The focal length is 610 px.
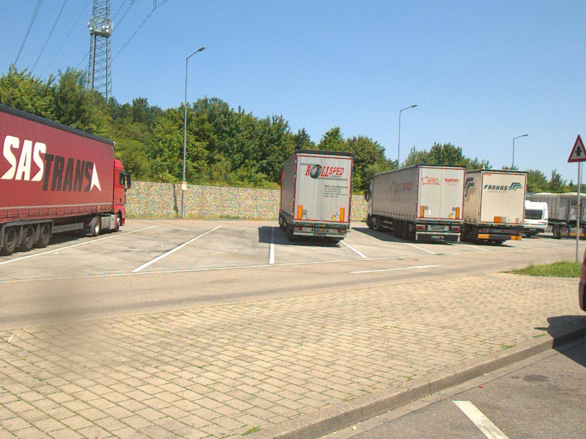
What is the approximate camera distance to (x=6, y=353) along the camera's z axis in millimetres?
5816

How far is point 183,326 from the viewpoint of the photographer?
7.37m

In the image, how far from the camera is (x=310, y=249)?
2496 cm

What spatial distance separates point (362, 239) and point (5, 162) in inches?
798

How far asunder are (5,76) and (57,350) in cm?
4446

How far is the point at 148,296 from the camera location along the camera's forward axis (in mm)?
10656

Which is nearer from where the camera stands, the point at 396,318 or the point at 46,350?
the point at 46,350

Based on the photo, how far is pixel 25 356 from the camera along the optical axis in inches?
225

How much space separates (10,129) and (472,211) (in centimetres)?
2506

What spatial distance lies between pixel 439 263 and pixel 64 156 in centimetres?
1338

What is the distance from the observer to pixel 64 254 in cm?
1844

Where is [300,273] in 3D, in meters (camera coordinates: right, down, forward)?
(0.20, 1.33, 15.70)

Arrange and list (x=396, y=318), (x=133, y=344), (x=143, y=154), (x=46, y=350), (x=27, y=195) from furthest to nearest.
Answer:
(x=143, y=154)
(x=27, y=195)
(x=396, y=318)
(x=133, y=344)
(x=46, y=350)

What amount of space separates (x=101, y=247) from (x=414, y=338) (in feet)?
54.4

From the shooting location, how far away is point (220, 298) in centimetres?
1054

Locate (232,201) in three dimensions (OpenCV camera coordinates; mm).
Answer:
(-5191, -1520, 52492)

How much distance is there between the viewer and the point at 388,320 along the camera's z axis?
8272 mm

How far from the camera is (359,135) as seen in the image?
73.8 m

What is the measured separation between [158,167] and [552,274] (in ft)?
130

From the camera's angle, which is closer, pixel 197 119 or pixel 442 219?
pixel 442 219

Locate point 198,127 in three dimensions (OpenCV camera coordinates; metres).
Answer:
(-8.66, -7.97, 55.44)

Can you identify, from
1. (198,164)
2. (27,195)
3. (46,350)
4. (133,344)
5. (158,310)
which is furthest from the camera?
(198,164)

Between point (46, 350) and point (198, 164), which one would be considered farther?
point (198, 164)
